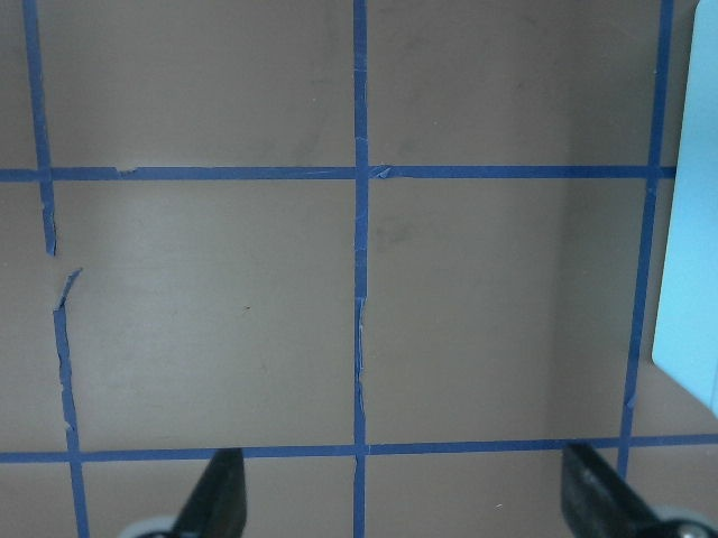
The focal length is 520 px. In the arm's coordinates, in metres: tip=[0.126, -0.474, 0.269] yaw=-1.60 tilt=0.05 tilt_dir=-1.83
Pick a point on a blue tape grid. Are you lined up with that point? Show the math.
Blue tape grid: at (362, 170)
Where the gripper would land: (361, 298)
Gap right in the image ~ 0.004 m
Gap up in the image ~ 0.104 m
Image right, in the arm's axes = (cos(yaw), sin(yaw)) = (cos(-1.60), sin(-1.60)) = (-0.029, -1.000)
Image up, in the arm's axes = (-sin(yaw), cos(yaw)) = (1.000, -0.029)
Move = gap right * image right + gap up * image up = 0.004 * (-0.029, -1.000) + 0.104 * (1.000, -0.029) = (0.104, -0.007) m
Goal = tip + move = (0.126, -0.474) + (0.104, -0.007) = (0.230, -0.481) m
Distance to move = sqrt(0.104**2 + (-0.007)**2) = 0.104 m
Lined up (within 0.02 m)? 0.104 >= 0.02, so no
